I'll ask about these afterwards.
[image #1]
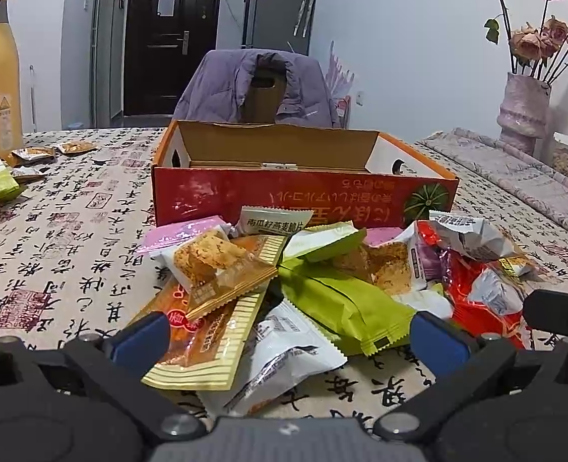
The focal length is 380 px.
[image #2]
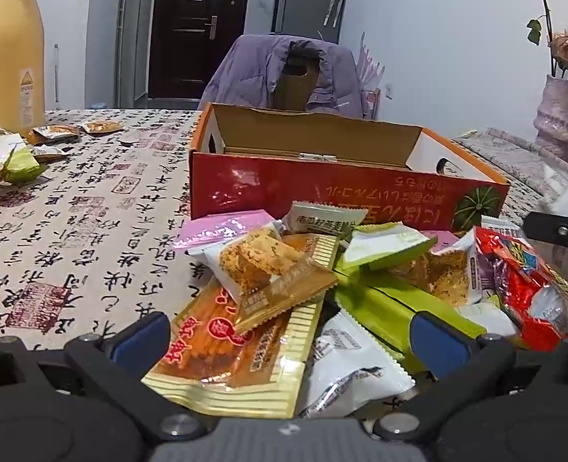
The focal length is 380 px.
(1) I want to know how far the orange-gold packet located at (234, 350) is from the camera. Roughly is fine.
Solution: ~186 mm
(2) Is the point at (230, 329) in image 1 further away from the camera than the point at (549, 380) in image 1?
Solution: yes
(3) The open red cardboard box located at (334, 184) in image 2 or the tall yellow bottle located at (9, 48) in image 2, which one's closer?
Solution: the open red cardboard box
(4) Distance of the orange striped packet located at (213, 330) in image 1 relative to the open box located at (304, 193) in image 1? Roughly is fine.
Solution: ~187 mm
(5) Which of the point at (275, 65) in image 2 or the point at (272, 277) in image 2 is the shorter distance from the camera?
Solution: the point at (272, 277) in image 2
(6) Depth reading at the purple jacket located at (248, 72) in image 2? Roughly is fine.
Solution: ~1220 mm
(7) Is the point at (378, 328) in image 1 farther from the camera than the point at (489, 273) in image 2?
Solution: no
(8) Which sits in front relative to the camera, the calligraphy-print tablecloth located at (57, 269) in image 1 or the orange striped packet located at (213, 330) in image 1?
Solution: the orange striped packet
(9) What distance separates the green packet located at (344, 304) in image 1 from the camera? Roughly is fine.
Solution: ~214 mm
